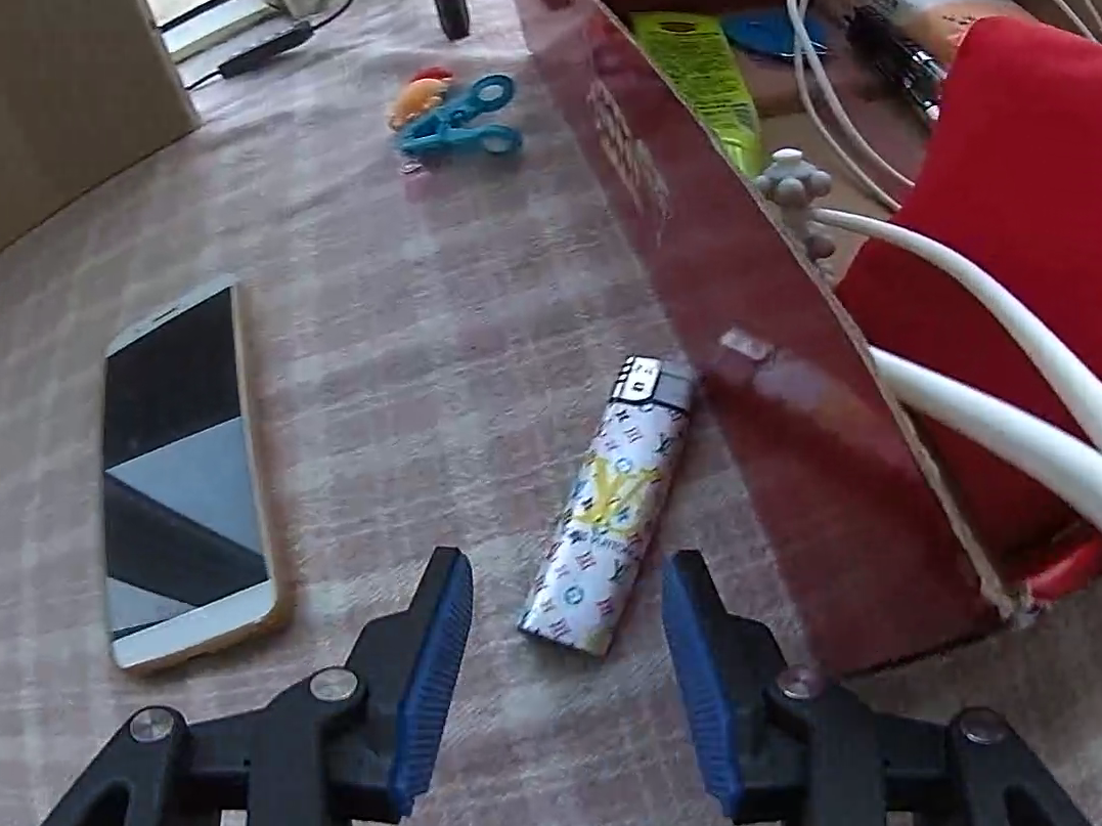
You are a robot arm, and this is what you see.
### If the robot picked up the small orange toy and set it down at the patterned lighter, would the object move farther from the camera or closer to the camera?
closer

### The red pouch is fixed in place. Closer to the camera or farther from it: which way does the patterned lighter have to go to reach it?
closer

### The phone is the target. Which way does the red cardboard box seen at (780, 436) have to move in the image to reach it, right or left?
left

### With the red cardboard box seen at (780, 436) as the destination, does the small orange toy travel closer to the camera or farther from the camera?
closer

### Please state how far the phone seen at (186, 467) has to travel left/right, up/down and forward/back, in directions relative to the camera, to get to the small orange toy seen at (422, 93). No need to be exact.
right: 6 centimeters, up: 15 centimeters and forward: 7 centimeters

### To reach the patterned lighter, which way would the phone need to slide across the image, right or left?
right

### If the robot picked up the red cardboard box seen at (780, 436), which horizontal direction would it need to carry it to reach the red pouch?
right

